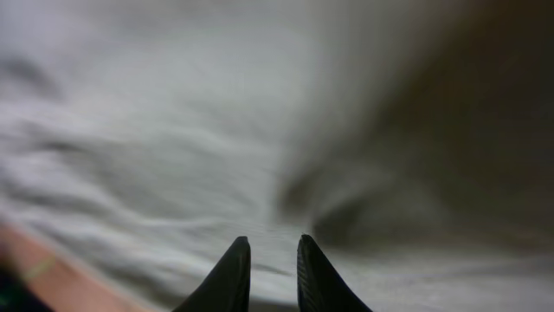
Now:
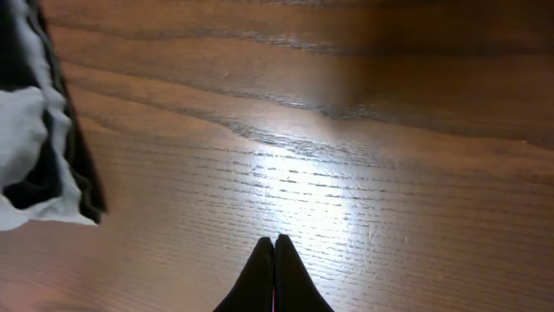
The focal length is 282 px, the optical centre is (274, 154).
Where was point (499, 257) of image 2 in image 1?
out of view
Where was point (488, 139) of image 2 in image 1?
out of view
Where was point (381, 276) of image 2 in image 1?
out of view
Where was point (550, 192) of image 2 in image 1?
out of view
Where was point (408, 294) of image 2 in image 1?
out of view
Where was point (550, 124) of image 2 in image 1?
out of view
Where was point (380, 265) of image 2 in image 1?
out of view
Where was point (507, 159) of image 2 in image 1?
out of view
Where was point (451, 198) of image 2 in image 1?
out of view
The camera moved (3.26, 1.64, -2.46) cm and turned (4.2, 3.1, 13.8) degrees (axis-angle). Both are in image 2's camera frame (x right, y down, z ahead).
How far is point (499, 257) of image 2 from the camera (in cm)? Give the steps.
In image 1: out of view, so can't triangulate
Depth ≈ 12.7 cm
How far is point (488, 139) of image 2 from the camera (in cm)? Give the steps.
In image 1: out of view, so can't triangulate
Depth ≈ 10.8 cm
